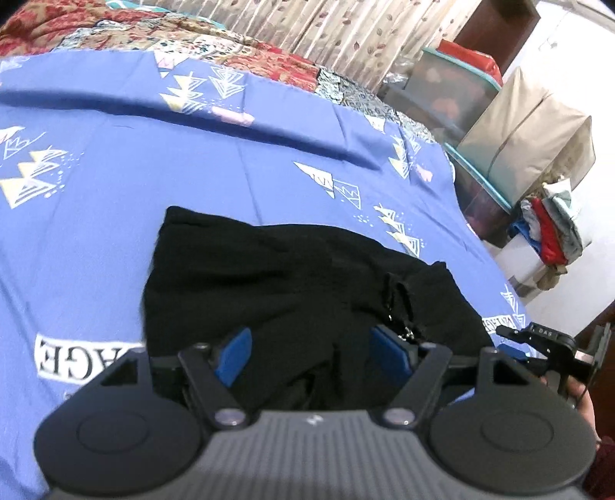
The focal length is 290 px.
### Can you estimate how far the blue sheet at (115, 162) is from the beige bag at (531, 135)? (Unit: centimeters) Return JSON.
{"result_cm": 102.8}

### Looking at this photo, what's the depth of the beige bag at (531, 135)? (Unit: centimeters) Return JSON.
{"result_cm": 63.2}

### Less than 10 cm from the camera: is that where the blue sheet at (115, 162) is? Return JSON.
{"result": false}

